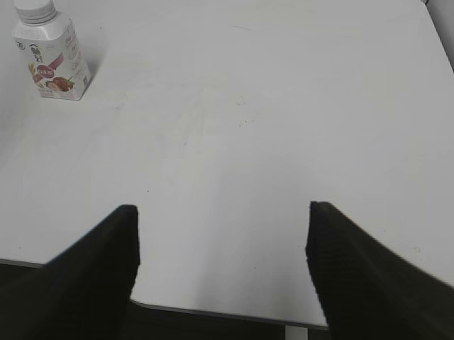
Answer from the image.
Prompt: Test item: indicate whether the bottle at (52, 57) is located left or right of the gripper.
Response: Left.

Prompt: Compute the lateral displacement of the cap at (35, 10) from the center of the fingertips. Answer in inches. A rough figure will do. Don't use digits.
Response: Left by seven inches.

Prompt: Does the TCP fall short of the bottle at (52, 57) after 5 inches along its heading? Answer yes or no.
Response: Yes.

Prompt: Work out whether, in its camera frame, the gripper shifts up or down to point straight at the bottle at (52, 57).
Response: Up.

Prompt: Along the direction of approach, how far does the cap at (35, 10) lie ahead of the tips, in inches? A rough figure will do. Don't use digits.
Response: Ten inches.

